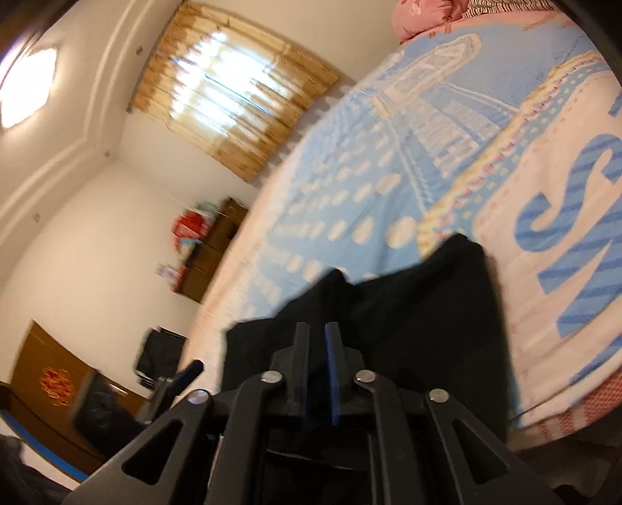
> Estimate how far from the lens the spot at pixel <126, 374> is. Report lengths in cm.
Approximately 155.5 cm.
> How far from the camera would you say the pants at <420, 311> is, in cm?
Approximately 10.9 cm.
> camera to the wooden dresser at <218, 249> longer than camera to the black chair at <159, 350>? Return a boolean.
True
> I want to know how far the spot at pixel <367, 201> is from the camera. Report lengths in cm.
Approximately 23.1 cm.
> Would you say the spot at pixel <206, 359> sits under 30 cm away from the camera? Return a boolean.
False
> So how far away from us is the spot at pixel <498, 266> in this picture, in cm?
Approximately 8.7 cm.
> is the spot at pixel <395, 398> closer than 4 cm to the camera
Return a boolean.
False
